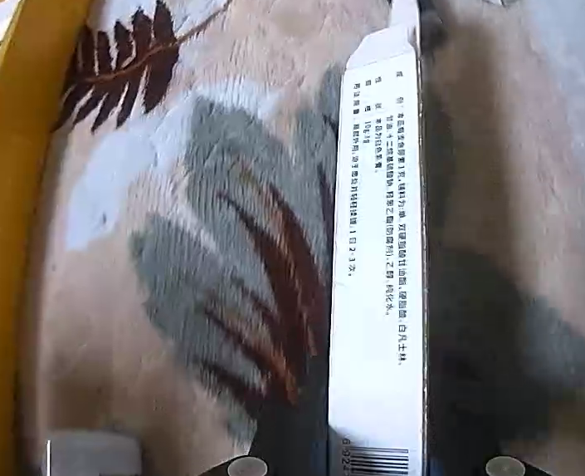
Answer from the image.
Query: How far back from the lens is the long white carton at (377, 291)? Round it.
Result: I'd say 10 cm.
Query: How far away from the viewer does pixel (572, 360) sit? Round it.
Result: Roughly 11 cm.
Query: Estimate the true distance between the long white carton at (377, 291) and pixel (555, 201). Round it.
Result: Around 6 cm.
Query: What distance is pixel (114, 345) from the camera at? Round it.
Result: It's roughly 18 cm from the lens.
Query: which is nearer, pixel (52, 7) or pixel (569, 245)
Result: The nearer one is pixel (569, 245).
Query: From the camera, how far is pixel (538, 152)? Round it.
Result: Looks like 12 cm.
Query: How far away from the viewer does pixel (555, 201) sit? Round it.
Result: It's about 12 cm away.
